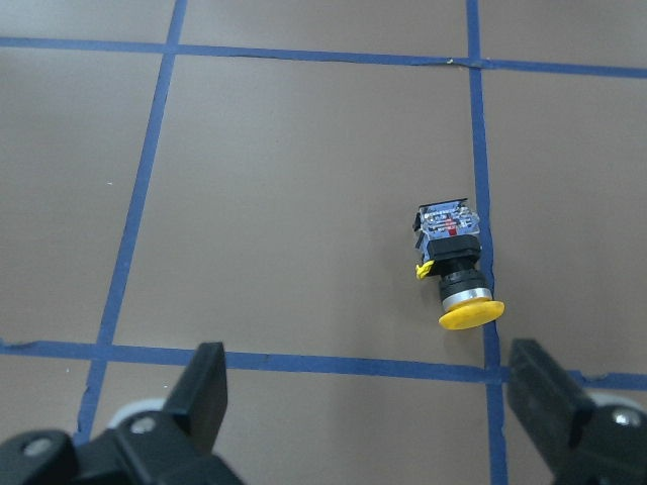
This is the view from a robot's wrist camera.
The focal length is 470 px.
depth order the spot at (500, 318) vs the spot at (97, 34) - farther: The spot at (97, 34)
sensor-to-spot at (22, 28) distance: 38cm
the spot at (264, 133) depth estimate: 35cm
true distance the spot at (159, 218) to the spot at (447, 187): 20cm
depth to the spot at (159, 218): 32cm
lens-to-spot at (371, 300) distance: 31cm
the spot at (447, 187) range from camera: 34cm
